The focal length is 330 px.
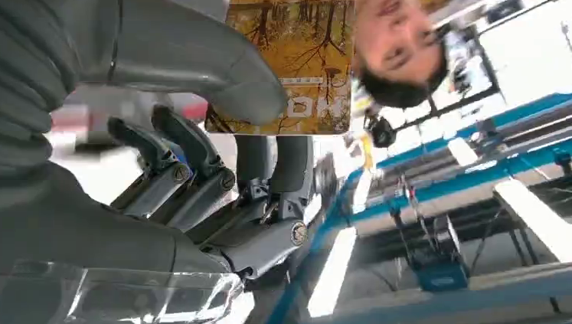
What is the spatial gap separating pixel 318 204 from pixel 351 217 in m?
0.486

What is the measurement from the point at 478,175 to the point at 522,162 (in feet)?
1.421

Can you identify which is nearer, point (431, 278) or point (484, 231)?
point (431, 278)

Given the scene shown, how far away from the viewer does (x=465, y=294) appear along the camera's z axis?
201.6cm

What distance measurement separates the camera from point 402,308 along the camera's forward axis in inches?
84.46

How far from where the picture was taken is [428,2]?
7.878 ft

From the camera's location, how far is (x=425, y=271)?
1.952 meters

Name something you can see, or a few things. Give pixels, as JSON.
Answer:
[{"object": "card", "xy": [291, 40]}]

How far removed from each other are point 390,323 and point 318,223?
2322mm

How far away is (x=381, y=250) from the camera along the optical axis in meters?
3.316

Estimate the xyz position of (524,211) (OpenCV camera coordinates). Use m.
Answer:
(1.802, 0.371, 2.534)

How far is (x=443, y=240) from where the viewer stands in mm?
1906

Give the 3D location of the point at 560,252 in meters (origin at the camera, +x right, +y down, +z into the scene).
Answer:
(1.623, 0.536, 1.990)

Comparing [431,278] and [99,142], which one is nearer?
[99,142]

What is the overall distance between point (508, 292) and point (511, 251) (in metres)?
1.114

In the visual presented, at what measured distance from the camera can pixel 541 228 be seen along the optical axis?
227.2cm

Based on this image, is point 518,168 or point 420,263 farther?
point 518,168

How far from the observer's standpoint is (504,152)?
3.558m
